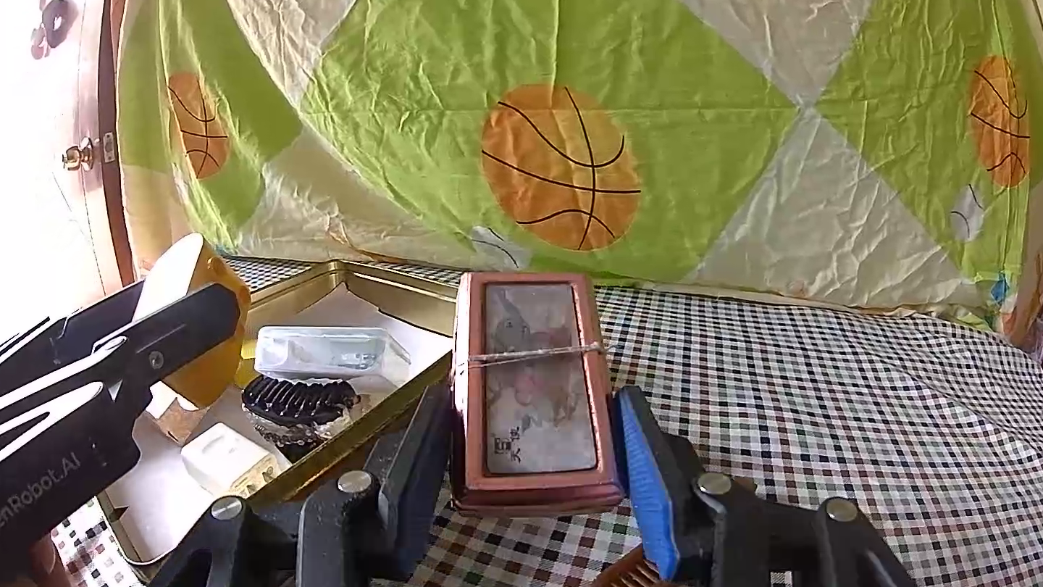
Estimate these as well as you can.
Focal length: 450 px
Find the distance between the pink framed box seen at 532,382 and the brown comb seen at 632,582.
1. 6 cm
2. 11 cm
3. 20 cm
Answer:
2
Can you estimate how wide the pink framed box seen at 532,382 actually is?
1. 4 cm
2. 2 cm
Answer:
1
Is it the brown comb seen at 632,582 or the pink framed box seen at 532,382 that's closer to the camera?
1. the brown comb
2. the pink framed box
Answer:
2
